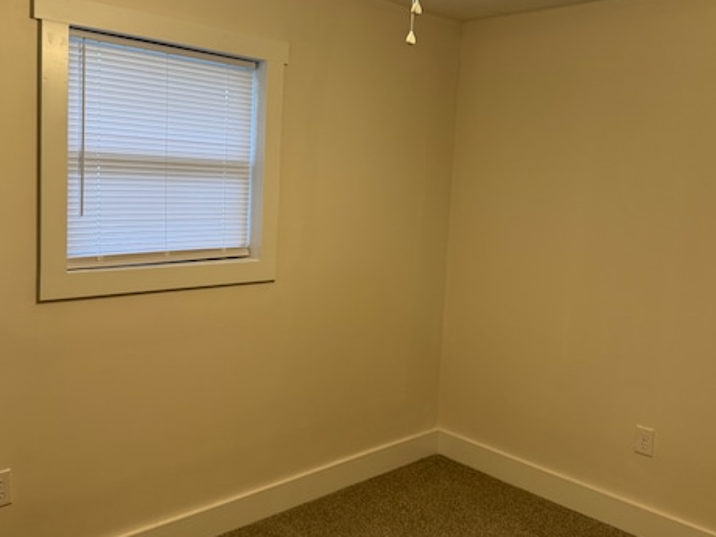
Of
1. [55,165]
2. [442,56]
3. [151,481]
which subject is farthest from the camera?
[442,56]

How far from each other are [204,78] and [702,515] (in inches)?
108

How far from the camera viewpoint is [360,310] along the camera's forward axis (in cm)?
334

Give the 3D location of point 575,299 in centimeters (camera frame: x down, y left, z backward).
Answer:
(15, -103, -324)

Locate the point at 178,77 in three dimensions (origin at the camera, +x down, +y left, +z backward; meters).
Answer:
(-0.74, 0.70, -2.59)

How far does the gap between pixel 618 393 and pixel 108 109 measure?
249 cm

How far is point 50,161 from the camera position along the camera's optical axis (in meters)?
2.21

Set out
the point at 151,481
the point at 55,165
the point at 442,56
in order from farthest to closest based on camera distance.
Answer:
the point at 442,56 > the point at 151,481 > the point at 55,165

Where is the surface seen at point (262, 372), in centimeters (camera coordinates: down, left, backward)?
(45, 42, -297)

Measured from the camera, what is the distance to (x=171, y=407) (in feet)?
8.80

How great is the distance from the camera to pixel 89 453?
2475 mm

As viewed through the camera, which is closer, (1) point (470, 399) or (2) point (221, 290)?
(2) point (221, 290)

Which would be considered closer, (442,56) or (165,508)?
(165,508)

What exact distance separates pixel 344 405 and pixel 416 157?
130 cm

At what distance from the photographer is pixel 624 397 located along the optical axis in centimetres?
310

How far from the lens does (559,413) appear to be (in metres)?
3.34

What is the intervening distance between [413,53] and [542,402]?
185cm

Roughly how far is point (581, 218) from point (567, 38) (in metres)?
0.86

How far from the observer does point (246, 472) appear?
2986 millimetres

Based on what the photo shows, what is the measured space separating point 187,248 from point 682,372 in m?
2.14

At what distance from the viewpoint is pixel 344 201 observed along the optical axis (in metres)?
3.17

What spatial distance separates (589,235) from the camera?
3163mm
